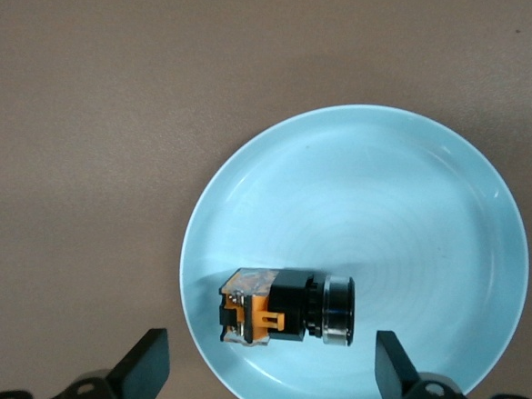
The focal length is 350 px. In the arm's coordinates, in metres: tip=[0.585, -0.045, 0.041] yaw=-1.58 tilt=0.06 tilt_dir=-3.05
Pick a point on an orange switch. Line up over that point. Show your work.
Orange switch: at (273, 309)
Spot straight below the gripper: (272, 339)
Gap right in the picture ~ 0.001 m
Gap up in the picture ~ 0.016 m
Picture right, in the arm's axes = (cos(yaw), sin(yaw)) = (cos(-1.58), sin(-1.58)) = (-0.009, -1.000)
Picture up, in the arm's axes = (-sin(yaw), cos(yaw)) = (1.000, -0.009)
Move = gap right * picture right + gap up * picture up = 0.001 * (-0.009, -1.000) + 0.016 * (1.000, -0.009) = (0.016, -0.001) m
Target = tip + move = (0.585, -0.045) + (0.016, -0.001) = (0.601, -0.046) m
Length of the move = sqrt(0.016**2 + (-0.001)**2) = 0.016 m
Lined up already (within 0.02 m)? 0.016 < 0.02, so yes
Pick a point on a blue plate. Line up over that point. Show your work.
Blue plate: at (409, 204)
Spot straight below the gripper: (272, 339)
Gap right in the picture ~ 0.076 m
Gap up in the picture ~ 0.062 m
Picture right, in the arm's axes = (cos(yaw), sin(yaw)) = (cos(-1.58), sin(-1.58)) = (-0.009, -1.000)
Picture up, in the arm's axes = (-sin(yaw), cos(yaw)) = (1.000, -0.009)
Move = gap right * picture right + gap up * picture up = 0.076 * (-0.009, -1.000) + 0.062 * (1.000, -0.009) = (0.061, -0.077) m
Target = tip + move = (0.585, -0.045) + (0.061, -0.077) = (0.646, -0.122) m
Length of the move = sqrt(0.061**2 + (-0.077)**2) = 0.098 m
Lined up already (within 0.02 m)? 0.098 >= 0.02, so no
